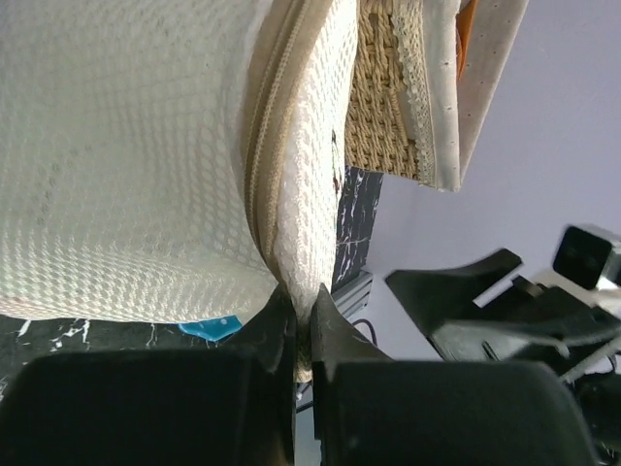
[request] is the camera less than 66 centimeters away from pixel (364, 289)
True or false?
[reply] False.
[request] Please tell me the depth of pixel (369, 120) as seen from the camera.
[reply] The camera is 37.8 centimeters from pixel (369, 120).
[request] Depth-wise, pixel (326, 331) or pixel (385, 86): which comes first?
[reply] It's pixel (326, 331).
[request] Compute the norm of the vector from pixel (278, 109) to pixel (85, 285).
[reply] 12.5 centimeters
